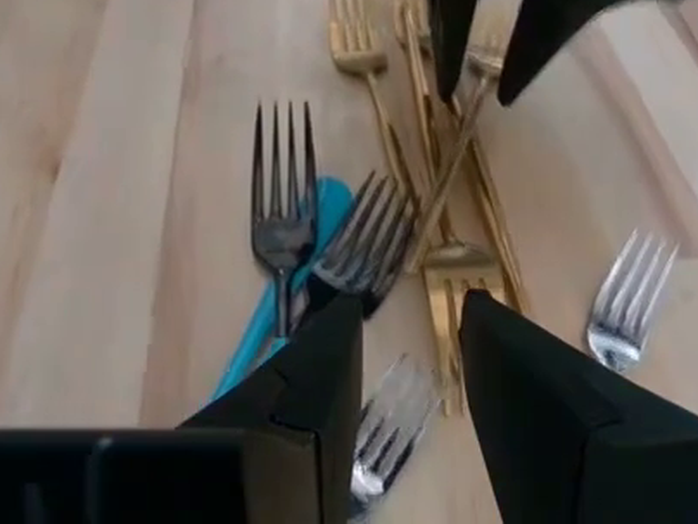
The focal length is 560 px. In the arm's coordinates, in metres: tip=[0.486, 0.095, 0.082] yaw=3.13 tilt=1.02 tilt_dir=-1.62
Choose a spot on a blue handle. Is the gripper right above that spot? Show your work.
Blue handle: at (336, 196)
Spot straight below the gripper: (381, 442)
Gap right in the image ≈ -0.018 m
Gap up in the image ≈ 0.096 m
Image right, in the arm's axes = (cos(yaw), sin(yaw)) = (cos(3.13), sin(3.13)) = (-1.000, 0.012)
Image up, in the arm's axes = (-sin(yaw), cos(yaw)) = (-0.012, -1.000)
Move = gap right × image right + gap up × image up = -0.018 × (-1.000, 0.012) + 0.096 × (-0.012, -1.000) = (0.017, -0.096) m
New position = tip + move = (0.486, 0.095) + (0.017, -0.096) = (0.503, -0.001) m
Length of the move = √(0.017² + (-0.096)²) = 0.097 m
Lined up (within 0.02 m)? 0.097 ≥ 0.02, so no
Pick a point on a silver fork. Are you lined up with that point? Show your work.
Silver fork: at (619, 325)
Spot straight below the gripper: (381, 442)
Gap right in the image ≈ 0.090 m
Gap up in the image ≈ 0.044 m
Image right, in the arm's axes = (cos(yaw), sin(yaw)) = (cos(3.13), sin(3.13)) = (-1.000, 0.012)
Image up, in the arm's axes = (-sin(yaw), cos(yaw)) = (-0.012, -1.000)
Move = gap right × image right + gap up × image up = 0.090 × (-1.000, 0.012) + 0.044 × (-0.012, -1.000) = (-0.091, -0.043) m
New position = tip + move = (0.486, 0.095) + (-0.091, -0.043) = (0.395, 0.052) m
Length of the move = √((-0.091)² + (-0.043)²) = 0.101 m
Lined up (within 0.02 m)? 0.101 ≥ 0.02, so no
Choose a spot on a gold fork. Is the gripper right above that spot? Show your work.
Gold fork: at (358, 54)
Spot straight below the gripper: (381, 442)
Gap right in the image ≈ -0.010 m
Gap up in the image ≈ 0.183 m
Image right, in the arm's axes = (cos(yaw), sin(yaw)) = (cos(3.13), sin(3.13)) = (-1.000, 0.012)
Image up, in the arm's axes = (-sin(yaw), cos(yaw)) = (-0.012, -1.000)
Move = gap right × image right + gap up × image up = -0.010 × (-1.000, 0.012) + 0.183 × (-0.012, -1.000) = (0.008, -0.183) m
New position = tip + move = (0.486, 0.095) + (0.008, -0.183) = (0.494, -0.088) m
Length of the move = √(0.008² + (-0.183)²) = 0.183 m
Lined up (within 0.02 m)? 0.183 ≥ 0.02, so no
